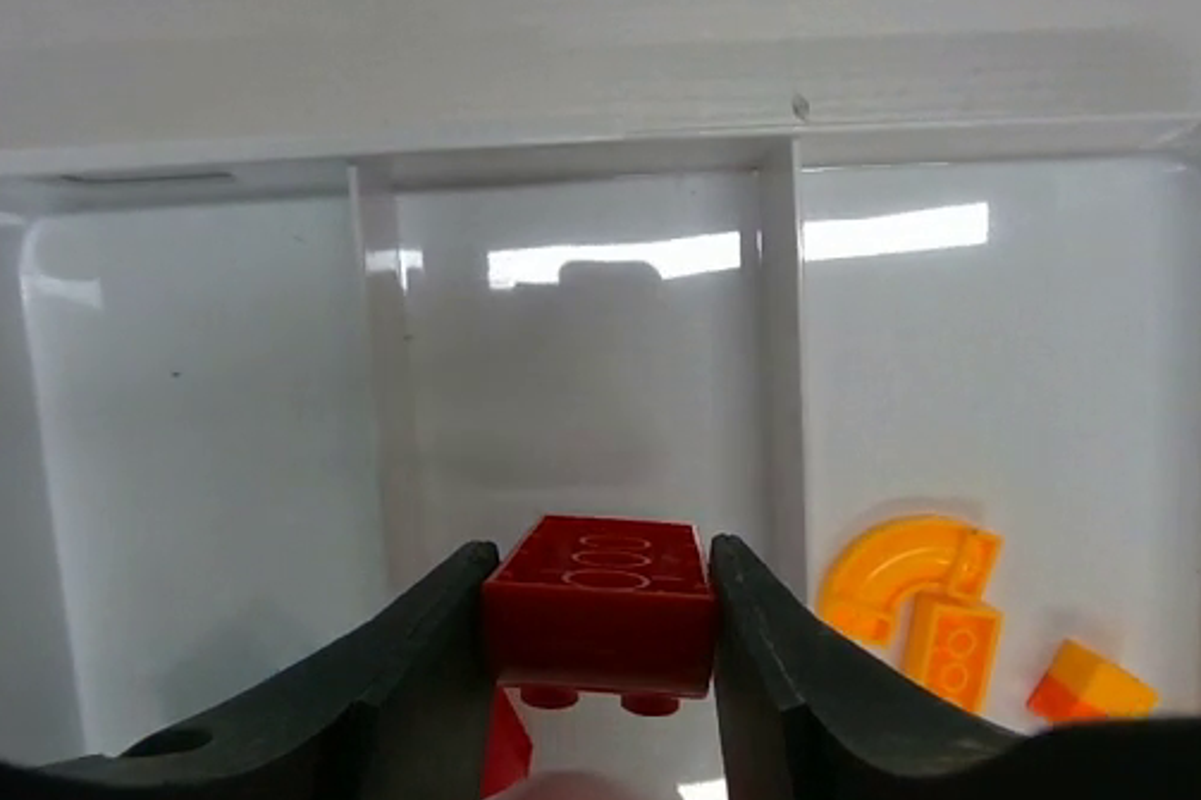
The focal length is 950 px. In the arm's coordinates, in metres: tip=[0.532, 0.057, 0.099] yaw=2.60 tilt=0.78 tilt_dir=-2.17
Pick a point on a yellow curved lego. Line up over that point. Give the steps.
Yellow curved lego: pixel (906, 555)
Going straight down, the gripper lands at: (604, 558)
Offset right in the picture ≈ 0.068 m
Offset up in the picture ≈ -0.014 m
Picture right, in the arm's axes = (cos(yaw), sin(yaw)) = (cos(2.60), sin(2.60)) = (-0.857, 0.516)
Picture up, in the arm's axes = (-sin(yaw), cos(yaw)) = (-0.516, -0.857)
Move = offset right × picture right + offset up × picture up = 0.068 × (-0.857, 0.516) + (-0.014) × (-0.516, -0.857) = (-0.051, 0.047) m
New position = tip + move = (0.532, 0.057) + (-0.051, 0.047) = (0.481, 0.104) m
Length of the move = √((-0.051)² + 0.047²) = 0.069 m
Already lined up (within 0.02 m)? 0.069 ≥ 0.02, so no
